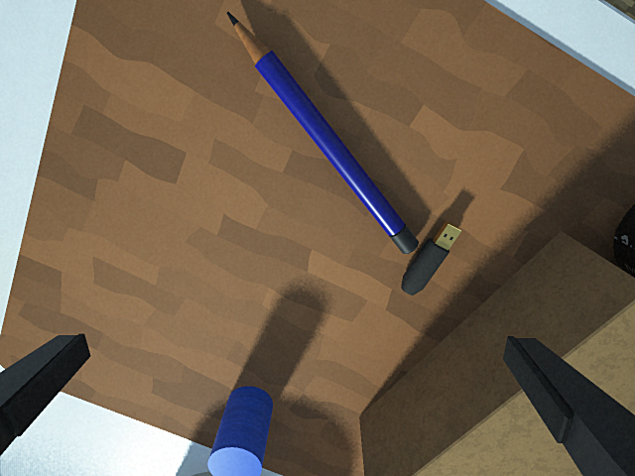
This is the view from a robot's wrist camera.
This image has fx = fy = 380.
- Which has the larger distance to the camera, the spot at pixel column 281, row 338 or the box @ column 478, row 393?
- The spot at pixel column 281, row 338.
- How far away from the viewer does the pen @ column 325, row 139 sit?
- 17 centimetres.
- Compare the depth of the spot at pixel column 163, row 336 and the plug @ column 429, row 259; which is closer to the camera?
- The plug @ column 429, row 259.
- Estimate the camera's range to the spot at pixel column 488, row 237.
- 20 centimetres.
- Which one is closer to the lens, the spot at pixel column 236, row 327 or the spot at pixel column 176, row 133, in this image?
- The spot at pixel column 176, row 133.
